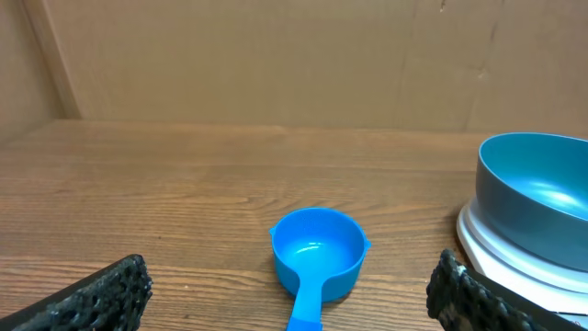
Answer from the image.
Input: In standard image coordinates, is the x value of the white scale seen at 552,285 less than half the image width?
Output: no
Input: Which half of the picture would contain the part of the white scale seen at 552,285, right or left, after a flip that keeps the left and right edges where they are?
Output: right
